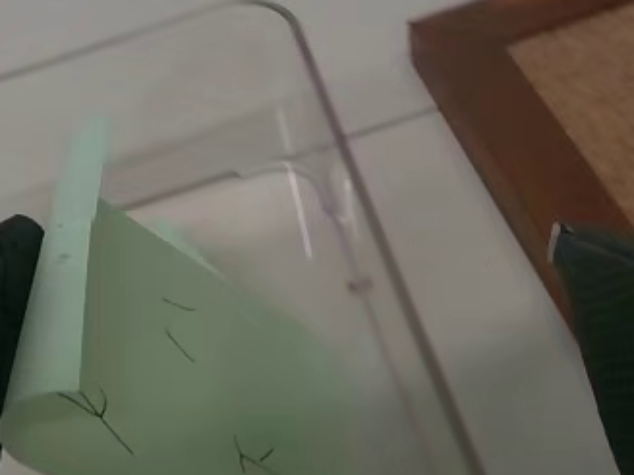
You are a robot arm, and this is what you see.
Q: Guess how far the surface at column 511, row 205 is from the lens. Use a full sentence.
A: The distance between the lens and the surface at column 511, row 205 is 7.0 inches.
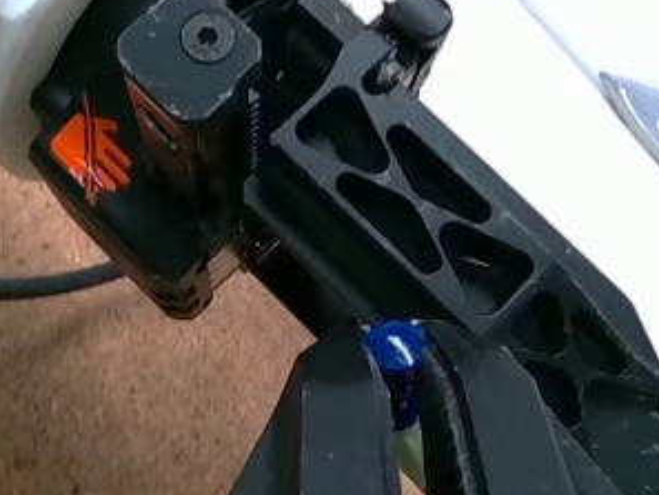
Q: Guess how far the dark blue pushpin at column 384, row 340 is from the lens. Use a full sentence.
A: The distance between the lens and the dark blue pushpin at column 384, row 340 is 3.7 inches.
